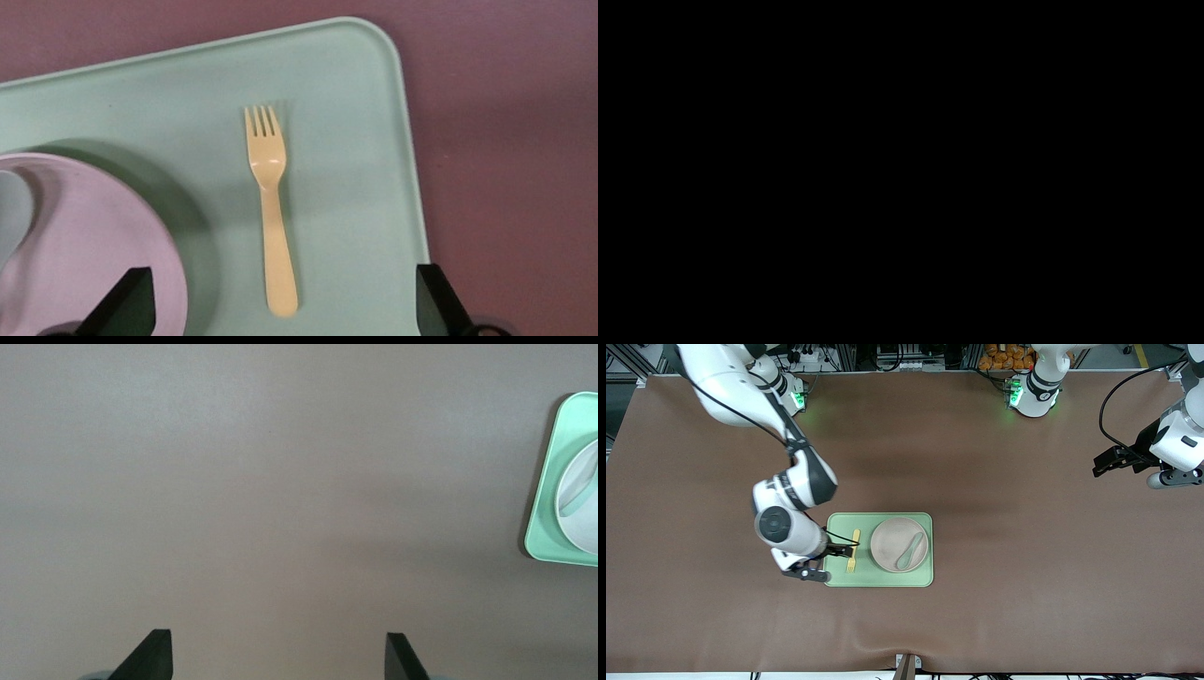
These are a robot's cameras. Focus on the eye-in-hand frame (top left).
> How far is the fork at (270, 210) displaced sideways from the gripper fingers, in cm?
1.8 cm left
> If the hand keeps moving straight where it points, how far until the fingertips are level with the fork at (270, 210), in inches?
about 5.7 in
